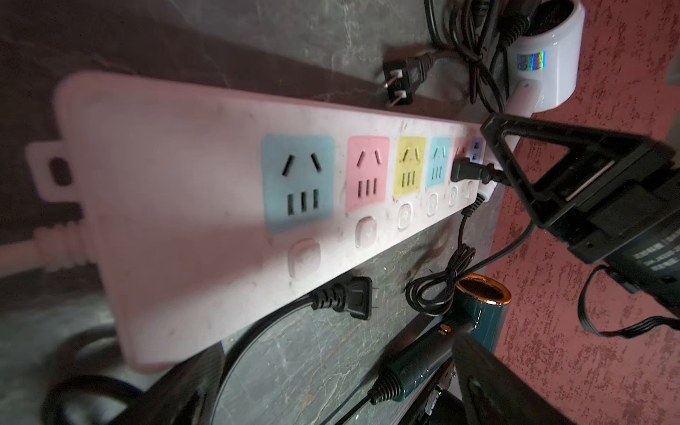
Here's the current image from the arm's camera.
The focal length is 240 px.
Query: Looking at the photo, should the gripper move up or down to decrease its distance from the power strip at [239, 193]?
A: down B: up
Result: B
Query: would the black plug at [345, 295] travel farther from the camera or closer to it on its way to the power strip at [239, 193]?
A: closer B: farther
Result: A
Query: which way to slide the power strip at [239, 193] so it lines up with the gripper, left or right in the photo?
A: left B: right
Result: B
Query: To end up at the black plug at [345, 295], should the power strip at [239, 193] be nudged left or right?
A: left B: right
Result: B
Query: The black plug at [345, 295] stays where it is. Does the power strip at [239, 193] need to move up or down in the image to get there?
A: down B: up
Result: A
